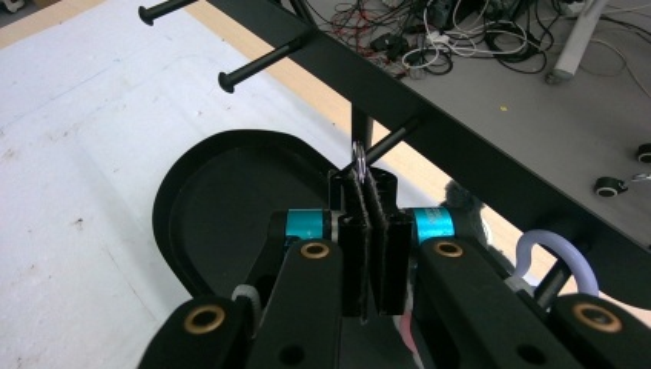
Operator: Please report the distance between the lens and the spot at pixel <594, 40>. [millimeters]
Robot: Looking through the camera, the spot at pixel <594, 40> is about 1376 mm away.
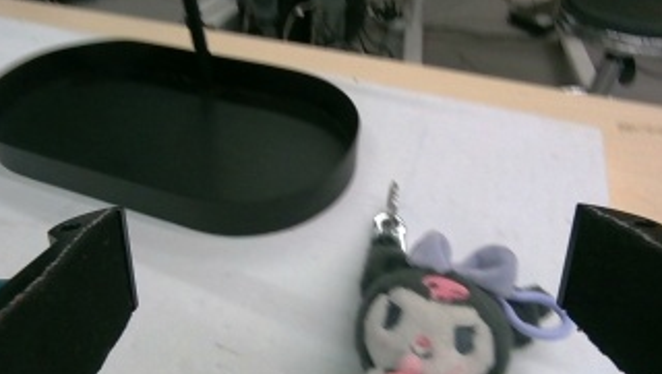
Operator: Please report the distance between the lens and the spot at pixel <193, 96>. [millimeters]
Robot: Looking through the camera, the spot at pixel <193, 96> is about 380 mm away.
